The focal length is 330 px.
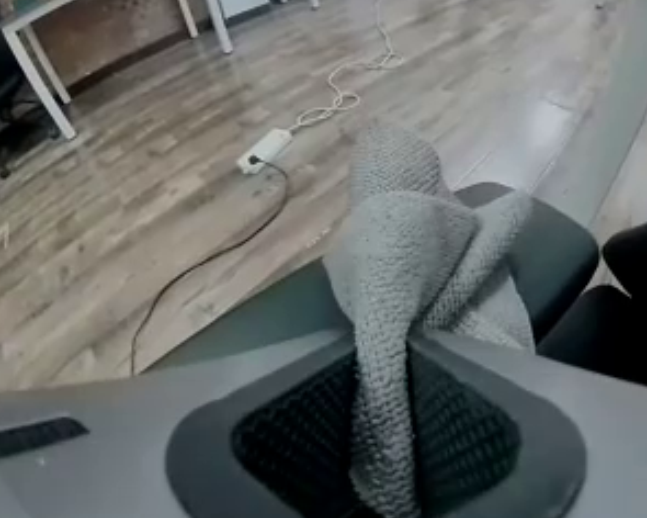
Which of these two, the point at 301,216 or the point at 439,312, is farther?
the point at 301,216

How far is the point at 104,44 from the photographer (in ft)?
6.438

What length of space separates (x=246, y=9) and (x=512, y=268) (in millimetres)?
3014

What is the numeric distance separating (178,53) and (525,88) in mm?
2334

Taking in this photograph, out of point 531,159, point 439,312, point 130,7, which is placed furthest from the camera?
point 130,7

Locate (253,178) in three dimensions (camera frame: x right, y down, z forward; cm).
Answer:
(-25.2, -27.2, 115.4)

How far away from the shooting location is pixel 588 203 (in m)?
0.338

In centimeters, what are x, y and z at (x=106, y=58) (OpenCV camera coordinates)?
(-170.3, -136.1, 203.5)

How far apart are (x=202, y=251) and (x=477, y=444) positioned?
103.4 cm

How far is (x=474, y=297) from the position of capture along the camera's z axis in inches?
4.61

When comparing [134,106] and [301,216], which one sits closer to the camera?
[301,216]

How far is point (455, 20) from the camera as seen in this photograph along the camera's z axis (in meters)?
1.635

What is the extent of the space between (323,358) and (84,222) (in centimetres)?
149.8

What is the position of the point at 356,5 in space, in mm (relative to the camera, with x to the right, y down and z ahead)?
(188, -1929, 2063)

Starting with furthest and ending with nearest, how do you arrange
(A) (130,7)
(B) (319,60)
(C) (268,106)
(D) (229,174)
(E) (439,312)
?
(A) (130,7) → (B) (319,60) → (C) (268,106) → (D) (229,174) → (E) (439,312)

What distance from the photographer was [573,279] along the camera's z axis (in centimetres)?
11.7

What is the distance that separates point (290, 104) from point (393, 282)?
4.806 ft

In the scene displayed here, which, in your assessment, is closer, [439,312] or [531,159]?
[439,312]

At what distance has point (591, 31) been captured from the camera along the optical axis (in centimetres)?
129.7

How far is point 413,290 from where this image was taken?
0.341ft

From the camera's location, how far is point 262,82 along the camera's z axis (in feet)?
5.109

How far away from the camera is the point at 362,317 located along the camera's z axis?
10.4 cm

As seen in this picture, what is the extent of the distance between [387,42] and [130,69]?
6.340 ft
